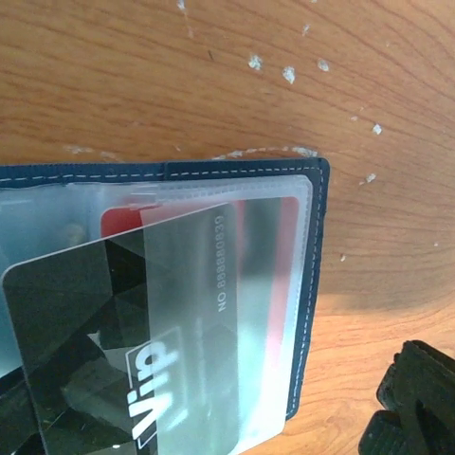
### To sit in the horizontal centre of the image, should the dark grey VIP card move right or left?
right

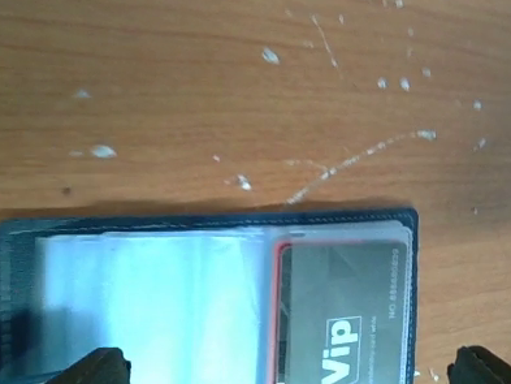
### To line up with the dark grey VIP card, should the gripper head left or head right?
right

